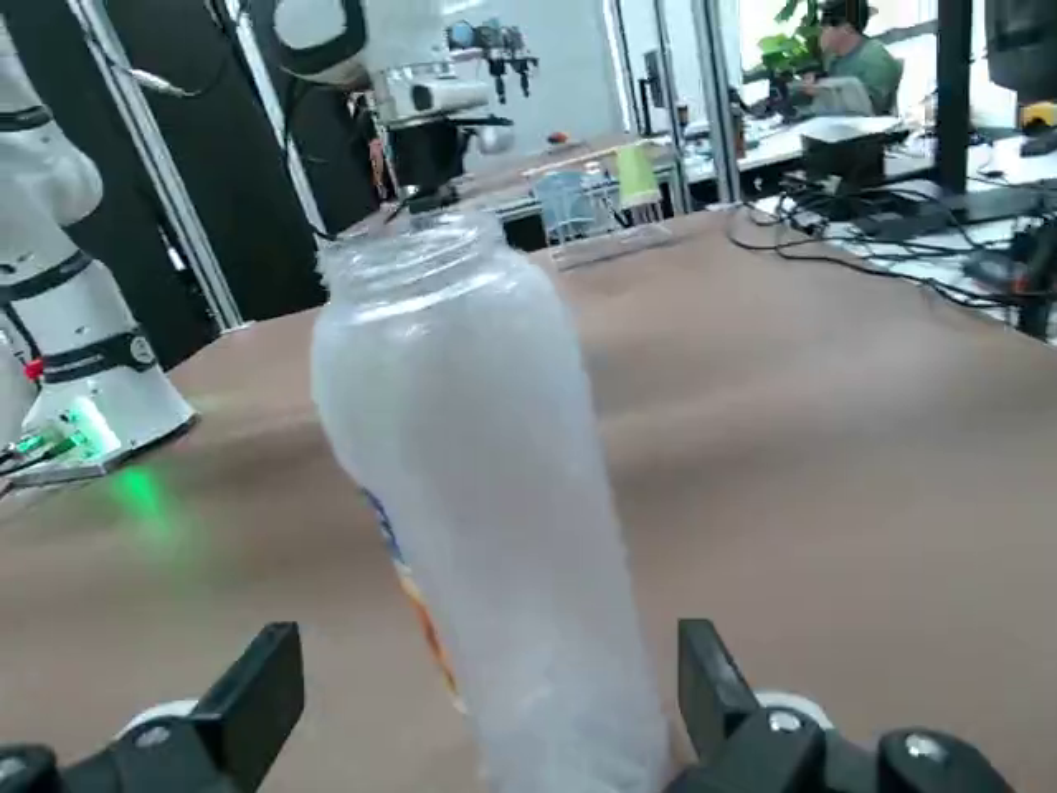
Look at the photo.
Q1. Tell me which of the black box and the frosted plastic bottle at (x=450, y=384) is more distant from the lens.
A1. the black box

